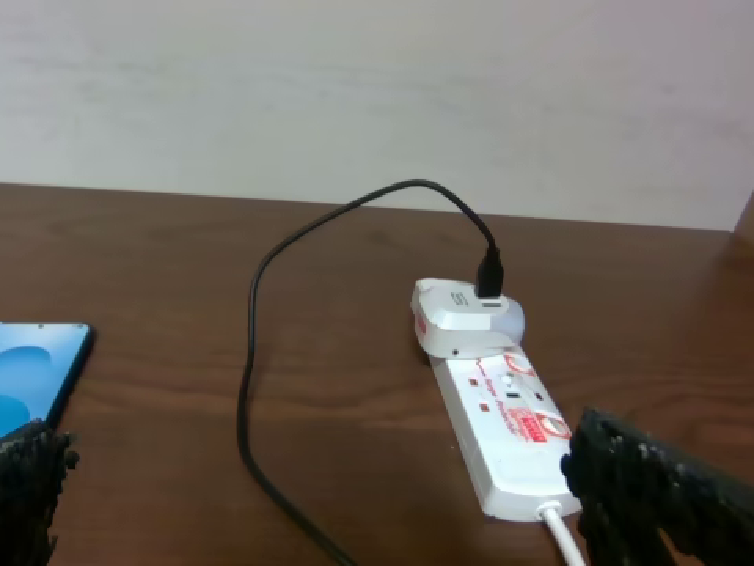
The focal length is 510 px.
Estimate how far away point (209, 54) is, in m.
0.527
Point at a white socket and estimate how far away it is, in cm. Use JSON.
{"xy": [505, 415], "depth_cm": 30.1}
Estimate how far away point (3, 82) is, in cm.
54.0
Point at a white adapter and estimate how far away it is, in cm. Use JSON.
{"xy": [465, 316], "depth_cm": 33.0}
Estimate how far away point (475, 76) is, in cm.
54.0
